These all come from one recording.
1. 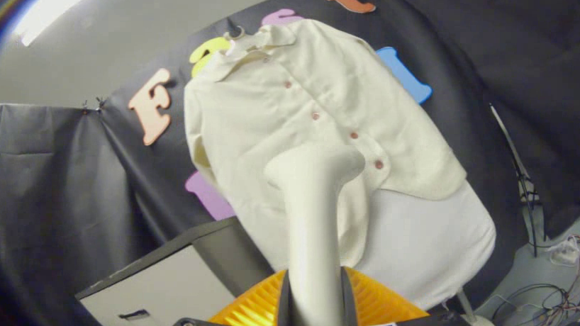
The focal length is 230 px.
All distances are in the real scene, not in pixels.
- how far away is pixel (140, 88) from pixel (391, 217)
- around 118.0 cm
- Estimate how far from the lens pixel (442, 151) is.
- around 34.2 cm
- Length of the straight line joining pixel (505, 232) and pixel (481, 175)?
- around 35.6 cm
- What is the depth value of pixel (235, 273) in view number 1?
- around 28.6 cm
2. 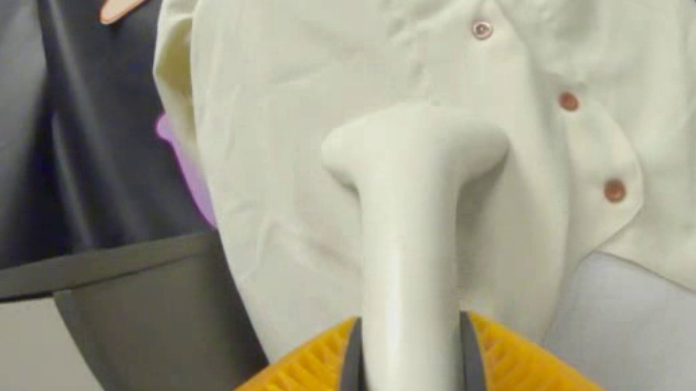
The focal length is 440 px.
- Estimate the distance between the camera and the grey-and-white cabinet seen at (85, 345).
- around 17.0 cm
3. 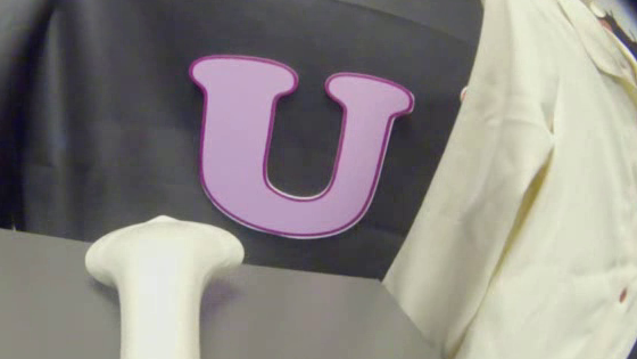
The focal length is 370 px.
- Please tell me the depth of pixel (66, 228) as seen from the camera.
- around 46.2 cm
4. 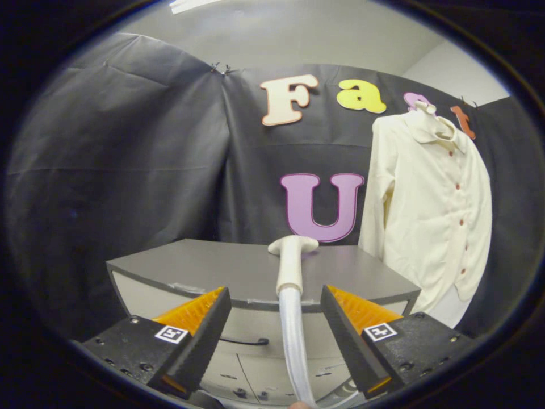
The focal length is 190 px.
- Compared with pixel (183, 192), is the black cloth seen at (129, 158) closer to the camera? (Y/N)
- Y
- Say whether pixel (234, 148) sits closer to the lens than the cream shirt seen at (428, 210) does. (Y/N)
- N
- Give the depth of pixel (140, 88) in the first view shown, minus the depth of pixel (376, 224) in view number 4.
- 55.8 cm
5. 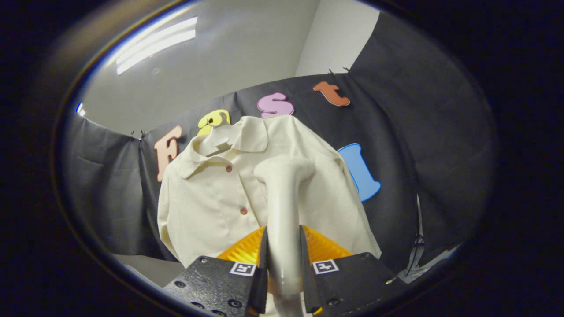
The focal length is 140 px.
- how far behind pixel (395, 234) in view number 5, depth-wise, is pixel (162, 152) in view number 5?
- around 17.2 cm
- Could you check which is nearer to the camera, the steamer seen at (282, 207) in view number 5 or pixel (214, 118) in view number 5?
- the steamer seen at (282, 207) in view number 5
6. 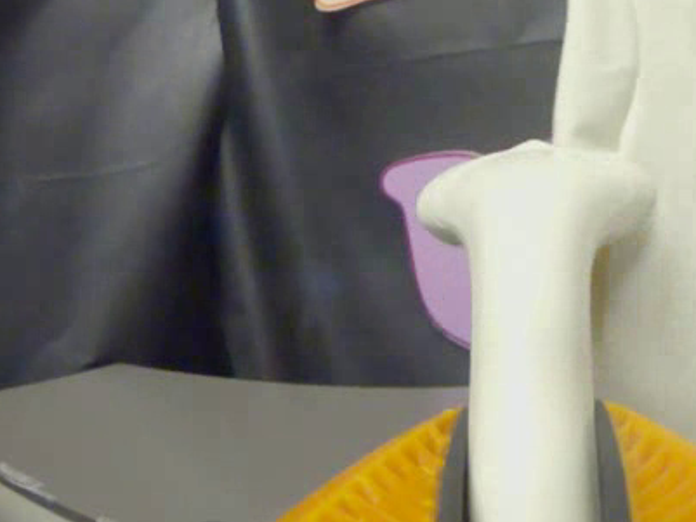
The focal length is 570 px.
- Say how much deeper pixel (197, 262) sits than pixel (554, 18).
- around 15.0 cm
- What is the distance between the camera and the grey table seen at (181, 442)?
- around 41.6 cm
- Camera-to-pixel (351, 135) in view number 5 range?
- around 68.3 cm
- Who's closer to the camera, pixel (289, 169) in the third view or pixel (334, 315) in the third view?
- pixel (334, 315) in the third view
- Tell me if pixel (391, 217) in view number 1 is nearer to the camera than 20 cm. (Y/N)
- N
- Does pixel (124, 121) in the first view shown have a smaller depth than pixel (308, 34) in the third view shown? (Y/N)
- N
